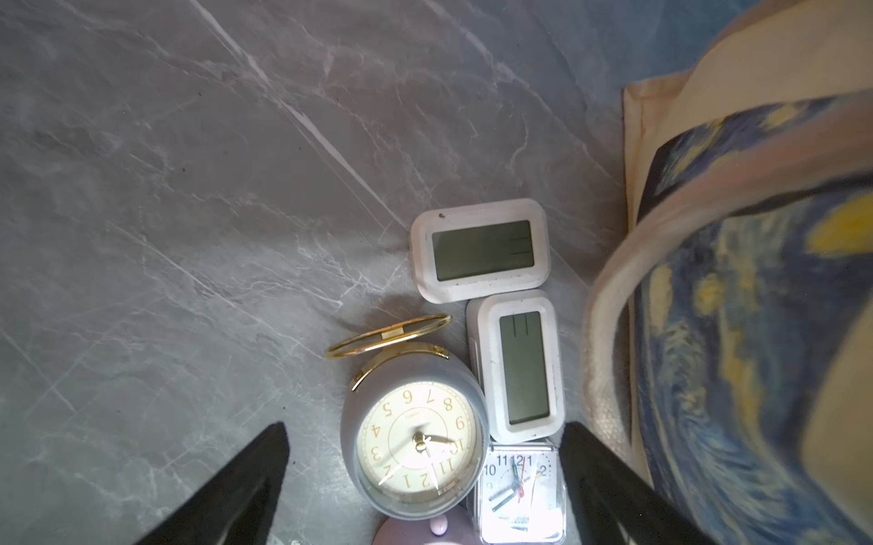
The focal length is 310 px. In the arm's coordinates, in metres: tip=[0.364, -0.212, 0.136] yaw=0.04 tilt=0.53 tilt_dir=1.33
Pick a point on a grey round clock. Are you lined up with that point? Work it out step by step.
Grey round clock: at (415, 438)
Spot straight below the gripper: (407, 373)
Error right in the picture ≈ 0.006 m
Error up in the picture ≈ -0.035 m
Picture right, in the arm's axes = (cos(yaw), sin(yaw)) = (cos(0.04), sin(0.04)) = (0.999, 0.040)
Picture up, in the arm's axes = (-sin(yaw), cos(yaw)) = (-0.040, 0.999)
Move = error right · picture right + error up · picture up = 0.006 · (0.999, 0.040) + (-0.035) · (-0.040, 0.999) = (0.007, -0.035) m
Target = tip + move = (0.364, -0.212) + (0.007, -0.035) = (0.371, -0.247) m
Length of the move = √(0.007² + (-0.035)²) = 0.036 m
Lined up (within 0.02 m)? 0.036 ≥ 0.02, so no
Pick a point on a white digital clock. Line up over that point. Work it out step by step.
White digital clock: at (521, 369)
Spot straight below the gripper: (407, 373)
Error right in the picture ≈ 0.076 m
Error up in the picture ≈ -0.006 m
Picture right, in the arm's axes = (cos(yaw), sin(yaw)) = (cos(0.04), sin(0.04)) = (0.999, 0.040)
Picture up, in the arm's axes = (-sin(yaw), cos(yaw)) = (-0.040, 0.999)
Move = error right · picture right + error up · picture up = 0.076 · (0.999, 0.040) + (-0.006) · (-0.040, 0.999) = (0.076, -0.003) m
Target = tip + move = (0.364, -0.212) + (0.076, -0.003) = (0.440, -0.215) m
Length of the move = √(0.076² + (-0.003)²) = 0.076 m
Lined up to begin with (within 0.02 m)? 0.076 ≥ 0.02, so no
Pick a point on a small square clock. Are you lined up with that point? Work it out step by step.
Small square clock: at (519, 491)
Spot straight below the gripper: (407, 373)
Error right in the picture ≈ 0.077 m
Error up in the picture ≈ -0.082 m
Picture right, in the arm's axes = (cos(yaw), sin(yaw)) = (cos(0.04), sin(0.04)) = (0.999, 0.040)
Picture up, in the arm's axes = (-sin(yaw), cos(yaw)) = (-0.040, 0.999)
Move = error right · picture right + error up · picture up = 0.077 · (0.999, 0.040) + (-0.082) · (-0.040, 0.999) = (0.080, -0.079) m
Target = tip + move = (0.364, -0.212) + (0.080, -0.079) = (0.444, -0.291) m
Length of the move = √(0.080² + (-0.079)²) = 0.112 m
Lined up (within 0.02 m)? 0.112 ≥ 0.02, so no
